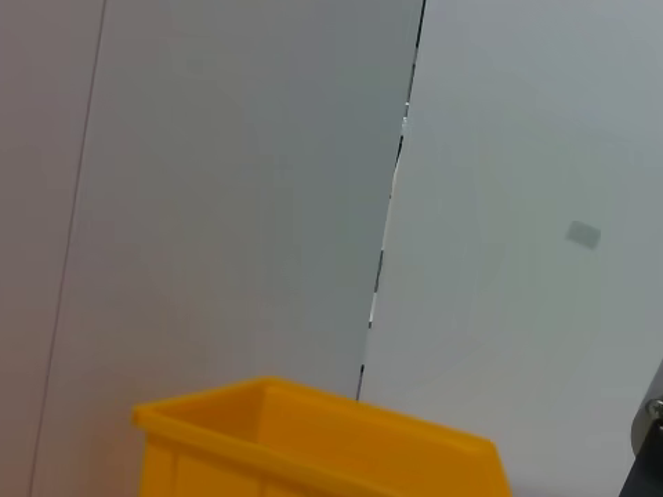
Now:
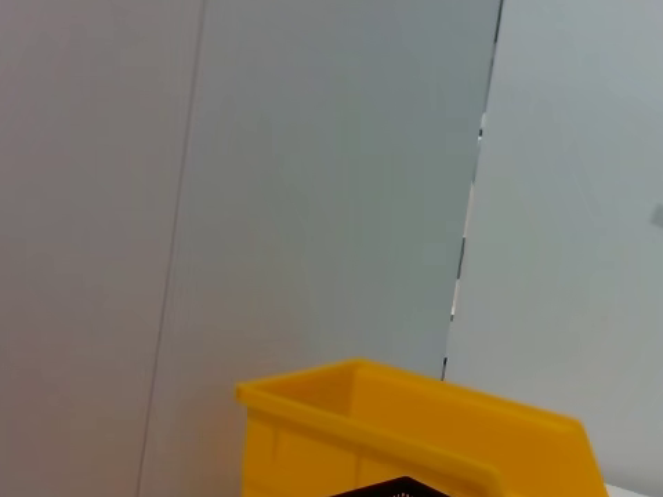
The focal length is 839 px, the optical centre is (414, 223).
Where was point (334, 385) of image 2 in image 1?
[241, 405]
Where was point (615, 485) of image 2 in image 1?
out of view
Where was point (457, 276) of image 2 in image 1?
[375, 289]
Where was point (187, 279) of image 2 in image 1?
[82, 295]
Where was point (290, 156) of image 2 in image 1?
[199, 165]
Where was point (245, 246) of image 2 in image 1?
[147, 259]
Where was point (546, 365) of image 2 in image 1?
[461, 378]
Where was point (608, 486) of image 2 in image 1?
out of view
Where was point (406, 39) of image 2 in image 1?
[325, 46]
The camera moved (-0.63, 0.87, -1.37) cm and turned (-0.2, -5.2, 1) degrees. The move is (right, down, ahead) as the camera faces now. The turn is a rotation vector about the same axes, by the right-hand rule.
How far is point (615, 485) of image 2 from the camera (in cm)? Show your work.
In image 1: out of view, so can't triangulate
Depth ≈ 82.6 cm
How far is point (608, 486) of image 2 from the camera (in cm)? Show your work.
In image 1: out of view, so can't triangulate
Depth ≈ 79.7 cm
